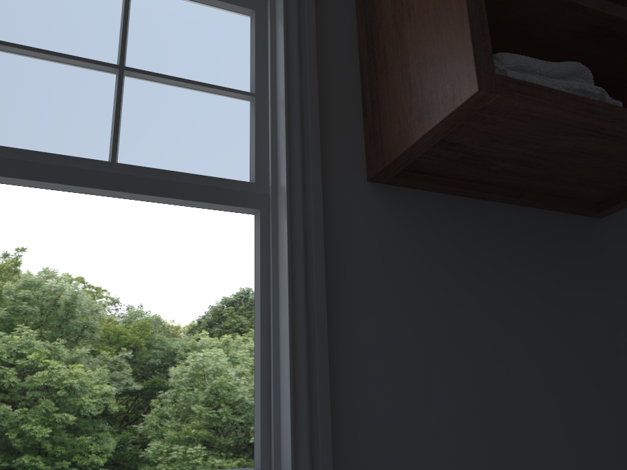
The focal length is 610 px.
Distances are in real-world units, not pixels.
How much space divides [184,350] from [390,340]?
1272 cm

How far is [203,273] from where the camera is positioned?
14141 mm

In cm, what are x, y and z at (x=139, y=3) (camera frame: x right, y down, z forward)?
(-88, -118, 313)

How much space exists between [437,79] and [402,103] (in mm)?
112

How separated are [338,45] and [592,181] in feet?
2.04

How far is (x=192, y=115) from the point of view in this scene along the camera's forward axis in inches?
119

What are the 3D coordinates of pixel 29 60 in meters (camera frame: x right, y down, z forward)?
(-1.31, -0.80, 2.84)

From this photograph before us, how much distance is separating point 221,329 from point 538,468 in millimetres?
12817

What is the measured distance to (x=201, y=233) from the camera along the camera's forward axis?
14517 millimetres

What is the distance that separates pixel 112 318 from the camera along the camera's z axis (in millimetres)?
13207

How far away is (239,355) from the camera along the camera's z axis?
13443mm

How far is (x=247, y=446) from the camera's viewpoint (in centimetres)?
1262

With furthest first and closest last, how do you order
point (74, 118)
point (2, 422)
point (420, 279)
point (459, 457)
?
point (2, 422) > point (74, 118) > point (420, 279) > point (459, 457)

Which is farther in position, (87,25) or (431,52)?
(87,25)

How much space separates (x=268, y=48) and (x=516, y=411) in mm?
889

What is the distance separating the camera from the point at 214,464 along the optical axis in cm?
1238

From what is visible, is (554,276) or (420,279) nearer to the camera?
(420,279)

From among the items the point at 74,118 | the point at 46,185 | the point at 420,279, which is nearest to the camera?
the point at 46,185

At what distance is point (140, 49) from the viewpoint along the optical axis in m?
3.06

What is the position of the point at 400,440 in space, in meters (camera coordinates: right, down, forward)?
(0.15, 0.36, 1.08)

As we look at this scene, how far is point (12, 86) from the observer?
277 cm

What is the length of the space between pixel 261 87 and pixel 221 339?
12.7m

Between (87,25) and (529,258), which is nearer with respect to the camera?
(529,258)
